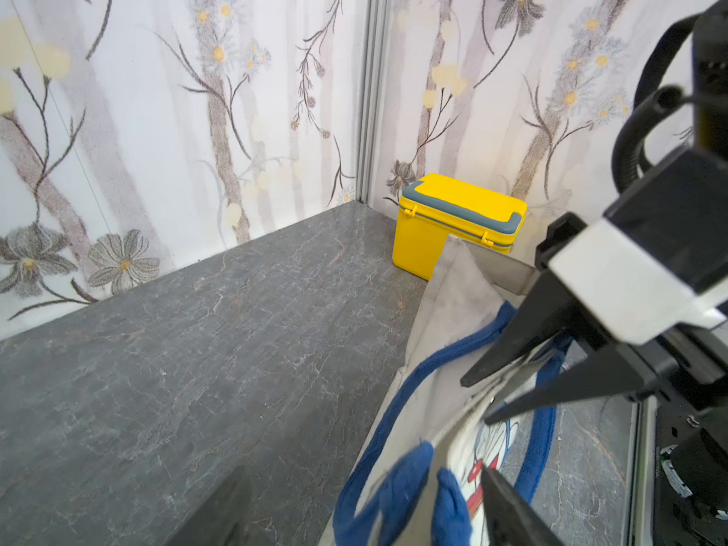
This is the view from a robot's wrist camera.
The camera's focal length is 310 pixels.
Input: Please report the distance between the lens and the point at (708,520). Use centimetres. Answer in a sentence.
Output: Seen from the camera, the point at (708,520) lies at a depth of 32.4 cm.
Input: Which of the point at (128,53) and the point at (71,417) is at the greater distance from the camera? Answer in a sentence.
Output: Looking at the point at (128,53) and the point at (71,417), the one further back is the point at (128,53).
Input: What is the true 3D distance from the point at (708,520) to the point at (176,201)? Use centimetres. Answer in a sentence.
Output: Measured point to point, the point at (708,520) and the point at (176,201) are 80.9 cm apart.
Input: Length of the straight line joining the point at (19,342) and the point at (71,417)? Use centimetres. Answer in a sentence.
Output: distance from the point at (19,342) to the point at (71,417) is roughly 15.3 cm
